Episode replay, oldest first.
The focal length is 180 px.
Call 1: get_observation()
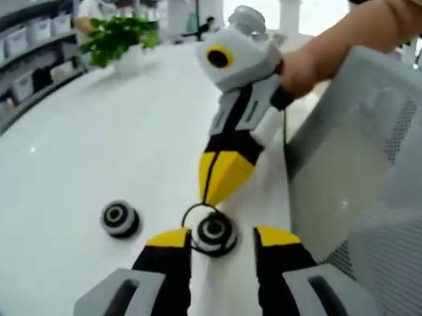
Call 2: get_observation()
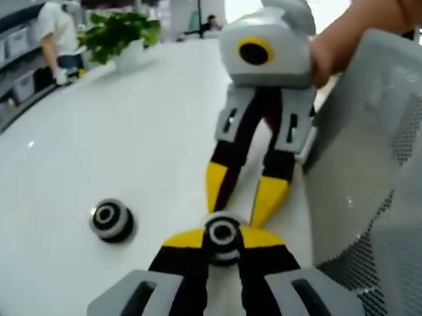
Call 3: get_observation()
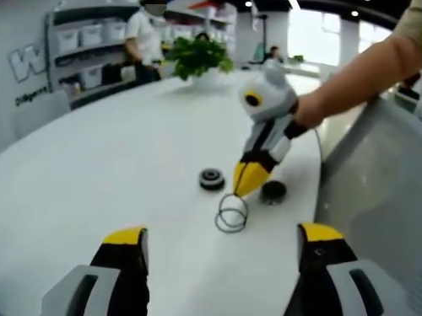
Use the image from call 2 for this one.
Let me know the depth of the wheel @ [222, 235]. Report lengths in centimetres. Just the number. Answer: 12.9
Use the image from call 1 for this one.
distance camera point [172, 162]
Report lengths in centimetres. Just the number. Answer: 25.0
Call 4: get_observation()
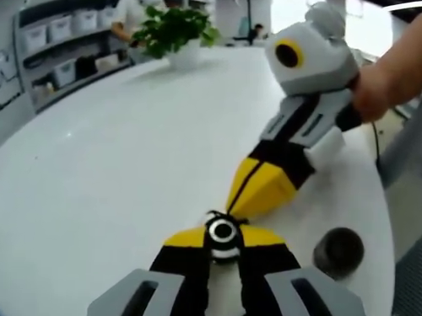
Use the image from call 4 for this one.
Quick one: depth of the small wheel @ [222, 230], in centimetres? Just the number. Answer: 12.6
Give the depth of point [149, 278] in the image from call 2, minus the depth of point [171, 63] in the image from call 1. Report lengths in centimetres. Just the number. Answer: -68.8
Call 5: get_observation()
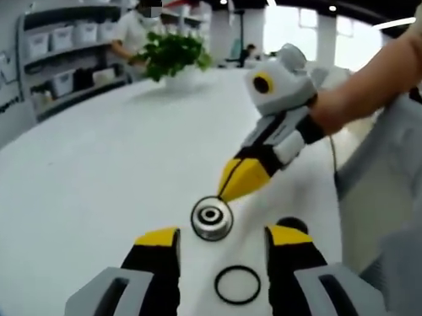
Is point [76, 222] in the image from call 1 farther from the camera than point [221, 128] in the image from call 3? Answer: no
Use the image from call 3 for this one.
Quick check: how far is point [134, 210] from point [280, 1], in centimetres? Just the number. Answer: 564.2
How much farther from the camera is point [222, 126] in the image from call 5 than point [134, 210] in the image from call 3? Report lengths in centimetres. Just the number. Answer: 19.4
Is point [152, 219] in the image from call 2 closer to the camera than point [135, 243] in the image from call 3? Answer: no
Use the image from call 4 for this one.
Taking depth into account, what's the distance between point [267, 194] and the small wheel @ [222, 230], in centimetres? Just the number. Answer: 4.2
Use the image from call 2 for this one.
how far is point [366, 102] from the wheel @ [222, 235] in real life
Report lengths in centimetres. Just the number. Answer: 20.2
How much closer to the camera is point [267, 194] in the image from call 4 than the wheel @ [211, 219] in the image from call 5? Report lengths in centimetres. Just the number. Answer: 8.1
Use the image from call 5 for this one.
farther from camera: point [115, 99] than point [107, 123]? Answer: yes
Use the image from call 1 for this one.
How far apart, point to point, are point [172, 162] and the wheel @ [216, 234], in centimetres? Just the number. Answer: 13.2
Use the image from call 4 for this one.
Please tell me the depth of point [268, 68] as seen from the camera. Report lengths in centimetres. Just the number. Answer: 60.2
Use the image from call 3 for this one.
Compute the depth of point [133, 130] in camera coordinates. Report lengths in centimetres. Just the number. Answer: 51.6
